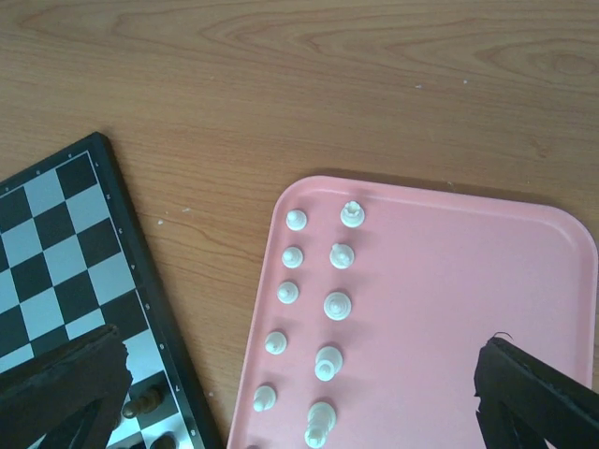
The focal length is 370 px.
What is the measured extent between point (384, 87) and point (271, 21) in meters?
0.119

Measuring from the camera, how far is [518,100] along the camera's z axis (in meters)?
0.278

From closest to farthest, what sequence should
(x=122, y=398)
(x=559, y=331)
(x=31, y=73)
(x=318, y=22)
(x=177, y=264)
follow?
1. (x=122, y=398)
2. (x=559, y=331)
3. (x=177, y=264)
4. (x=318, y=22)
5. (x=31, y=73)

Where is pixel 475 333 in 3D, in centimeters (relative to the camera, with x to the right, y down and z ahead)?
(12.1, 7.5, 25.0)

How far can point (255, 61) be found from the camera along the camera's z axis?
1.044 ft

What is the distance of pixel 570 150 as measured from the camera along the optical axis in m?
0.265

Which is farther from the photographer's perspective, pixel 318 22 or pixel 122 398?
pixel 318 22

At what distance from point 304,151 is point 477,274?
15.9 centimetres

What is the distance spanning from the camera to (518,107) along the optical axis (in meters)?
0.277

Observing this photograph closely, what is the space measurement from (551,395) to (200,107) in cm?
31.5

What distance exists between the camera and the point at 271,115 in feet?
1.006

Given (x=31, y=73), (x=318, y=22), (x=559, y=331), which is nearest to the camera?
(x=559, y=331)

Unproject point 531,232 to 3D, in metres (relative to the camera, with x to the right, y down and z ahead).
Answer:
(0.163, 0.006, 0.256)

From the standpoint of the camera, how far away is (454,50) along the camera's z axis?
29.3 cm

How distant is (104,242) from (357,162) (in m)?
0.210

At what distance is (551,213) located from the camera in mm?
250

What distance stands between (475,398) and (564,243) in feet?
0.402

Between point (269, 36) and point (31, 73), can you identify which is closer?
point (269, 36)

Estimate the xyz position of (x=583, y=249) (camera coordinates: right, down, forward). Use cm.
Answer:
(19.1, 1.7, 24.4)

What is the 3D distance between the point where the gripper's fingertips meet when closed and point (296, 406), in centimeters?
18.9

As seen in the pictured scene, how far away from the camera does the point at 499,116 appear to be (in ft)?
0.912

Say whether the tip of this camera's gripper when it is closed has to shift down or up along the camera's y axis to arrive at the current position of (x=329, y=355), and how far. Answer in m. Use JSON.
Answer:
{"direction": "down", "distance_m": 0.058}

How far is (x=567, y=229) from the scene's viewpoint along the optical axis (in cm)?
25.0

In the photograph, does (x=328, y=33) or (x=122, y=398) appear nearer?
(x=122, y=398)

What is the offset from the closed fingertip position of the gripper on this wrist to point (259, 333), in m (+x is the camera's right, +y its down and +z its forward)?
(-0.031, 0.046, 0.172)

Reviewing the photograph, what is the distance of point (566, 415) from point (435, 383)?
0.208 m

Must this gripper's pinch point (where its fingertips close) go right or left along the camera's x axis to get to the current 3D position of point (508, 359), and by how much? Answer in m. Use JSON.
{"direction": "right", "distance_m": 0.044}
